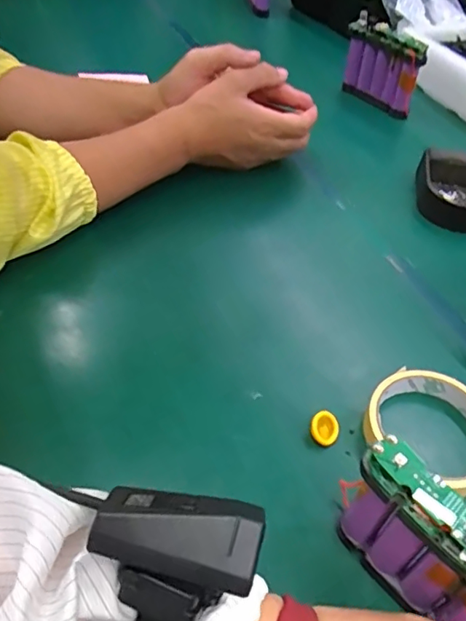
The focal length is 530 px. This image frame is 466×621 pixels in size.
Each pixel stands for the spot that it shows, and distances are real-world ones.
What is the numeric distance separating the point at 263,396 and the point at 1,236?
0.238 m

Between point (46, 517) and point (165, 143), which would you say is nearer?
point (46, 517)

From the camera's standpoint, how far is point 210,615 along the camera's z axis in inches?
8.98

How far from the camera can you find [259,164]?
0.570m

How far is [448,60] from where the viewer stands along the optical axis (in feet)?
2.115

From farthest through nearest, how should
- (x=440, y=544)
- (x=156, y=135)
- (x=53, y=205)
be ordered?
1. (x=156, y=135)
2. (x=53, y=205)
3. (x=440, y=544)

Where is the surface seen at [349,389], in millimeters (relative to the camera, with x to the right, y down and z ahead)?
(88, 60, 402)

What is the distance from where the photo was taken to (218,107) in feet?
1.646

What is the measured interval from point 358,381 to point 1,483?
10.46 inches

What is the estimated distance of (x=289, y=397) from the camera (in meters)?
0.389

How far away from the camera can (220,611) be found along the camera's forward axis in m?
0.231

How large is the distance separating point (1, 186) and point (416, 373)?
344 millimetres

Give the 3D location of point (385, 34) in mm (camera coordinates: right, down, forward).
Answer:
(189, -341, 654)

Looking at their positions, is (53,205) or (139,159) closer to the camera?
(53,205)

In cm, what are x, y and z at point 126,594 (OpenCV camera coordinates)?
(-4.4, 11.7, 22.2)

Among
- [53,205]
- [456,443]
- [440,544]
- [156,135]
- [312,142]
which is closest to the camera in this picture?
[440,544]

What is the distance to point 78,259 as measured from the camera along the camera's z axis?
0.481 metres

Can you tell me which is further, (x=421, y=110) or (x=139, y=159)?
(x=421, y=110)

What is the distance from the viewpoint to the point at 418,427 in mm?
381

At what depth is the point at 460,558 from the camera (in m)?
0.240

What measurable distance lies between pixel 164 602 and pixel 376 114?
67.4 cm

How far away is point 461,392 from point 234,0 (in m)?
1.227

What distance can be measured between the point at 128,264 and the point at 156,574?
0.306m
